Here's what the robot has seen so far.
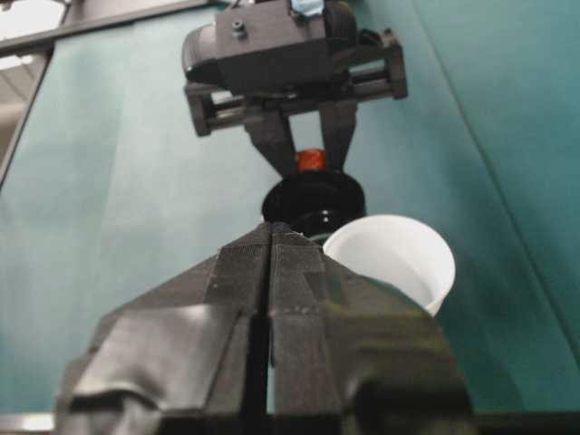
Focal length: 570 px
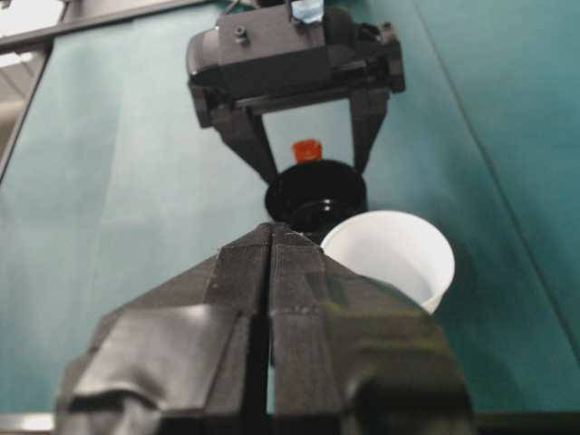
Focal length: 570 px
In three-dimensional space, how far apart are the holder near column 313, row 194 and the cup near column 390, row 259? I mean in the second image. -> Approx. 90 millimetres
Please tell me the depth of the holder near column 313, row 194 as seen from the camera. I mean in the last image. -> Approx. 438 millimetres
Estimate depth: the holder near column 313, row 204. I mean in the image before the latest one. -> Approx. 440 millimetres
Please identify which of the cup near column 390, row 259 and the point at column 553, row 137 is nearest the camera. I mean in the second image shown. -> The cup near column 390, row 259
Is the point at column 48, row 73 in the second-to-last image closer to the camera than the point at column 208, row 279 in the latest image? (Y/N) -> N
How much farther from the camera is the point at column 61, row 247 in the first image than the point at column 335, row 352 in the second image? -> 439 millimetres
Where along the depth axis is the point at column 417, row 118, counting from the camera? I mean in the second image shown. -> Approx. 528 millimetres
